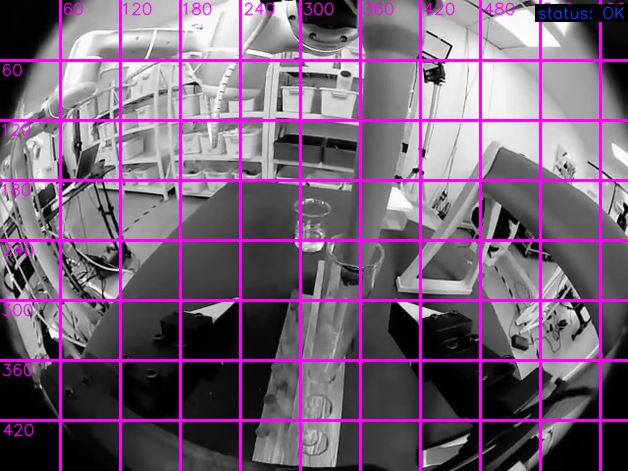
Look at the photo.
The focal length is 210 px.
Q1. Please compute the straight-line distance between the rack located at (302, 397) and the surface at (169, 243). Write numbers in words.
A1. Three hundred ninety-seven millimetres

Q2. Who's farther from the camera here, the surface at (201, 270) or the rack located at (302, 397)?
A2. The surface at (201, 270)

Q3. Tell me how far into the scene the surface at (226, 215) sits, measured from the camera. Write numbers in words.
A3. Four hundred sixty-eight millimetres

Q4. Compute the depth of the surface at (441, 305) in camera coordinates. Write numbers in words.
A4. Two hundred ninety-three millimetres

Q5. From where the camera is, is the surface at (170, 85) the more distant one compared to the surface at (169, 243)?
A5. Yes

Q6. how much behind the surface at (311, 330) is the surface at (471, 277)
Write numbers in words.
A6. One hundred twenty-six millimetres

